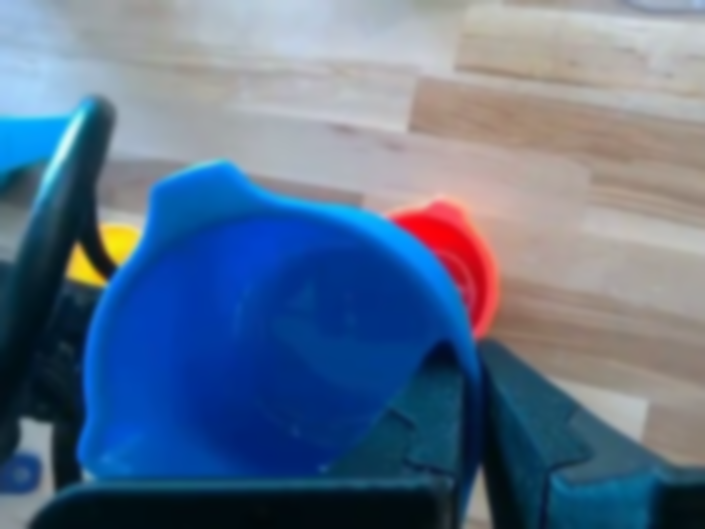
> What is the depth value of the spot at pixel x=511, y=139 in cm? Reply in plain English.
The spot at pixel x=511, y=139 sits about 32.4 centimeters away.
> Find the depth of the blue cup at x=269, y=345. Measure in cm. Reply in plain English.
That's 13.5 centimeters.
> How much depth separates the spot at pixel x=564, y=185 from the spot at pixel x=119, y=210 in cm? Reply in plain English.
It's 10.6 centimeters deeper.
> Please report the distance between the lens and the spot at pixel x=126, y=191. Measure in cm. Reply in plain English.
41.6 centimeters.
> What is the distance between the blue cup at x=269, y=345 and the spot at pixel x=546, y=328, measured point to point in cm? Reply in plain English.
I'd say 22.0 centimeters.
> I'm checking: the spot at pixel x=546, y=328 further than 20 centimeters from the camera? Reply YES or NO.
YES
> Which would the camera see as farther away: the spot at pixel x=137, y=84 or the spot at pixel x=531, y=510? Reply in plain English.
The spot at pixel x=137, y=84 is more distant.
